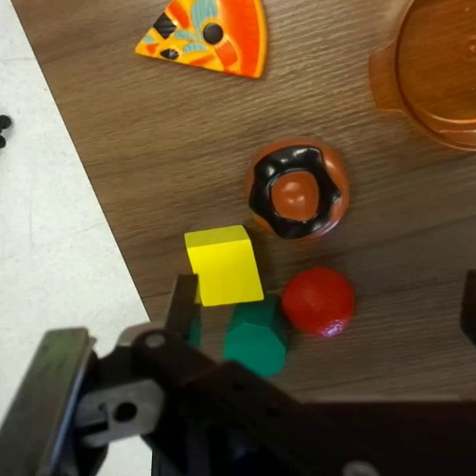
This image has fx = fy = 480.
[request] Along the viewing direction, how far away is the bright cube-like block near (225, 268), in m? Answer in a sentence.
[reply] From the lens, the bright cube-like block near (225, 268) is about 0.285 m away.
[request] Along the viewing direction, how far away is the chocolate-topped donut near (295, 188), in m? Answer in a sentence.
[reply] From the lens, the chocolate-topped donut near (295, 188) is about 0.261 m away.
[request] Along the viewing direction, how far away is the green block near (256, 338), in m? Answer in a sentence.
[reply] From the lens, the green block near (256, 338) is about 0.284 m away.
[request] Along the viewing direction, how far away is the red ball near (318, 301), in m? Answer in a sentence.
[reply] From the lens, the red ball near (318, 301) is about 0.274 m away.
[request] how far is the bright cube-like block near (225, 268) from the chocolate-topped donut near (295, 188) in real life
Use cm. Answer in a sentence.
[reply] The 3D distance between the chocolate-topped donut near (295, 188) and the bright cube-like block near (225, 268) comes to 6.3 cm.
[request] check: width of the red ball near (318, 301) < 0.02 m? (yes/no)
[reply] no
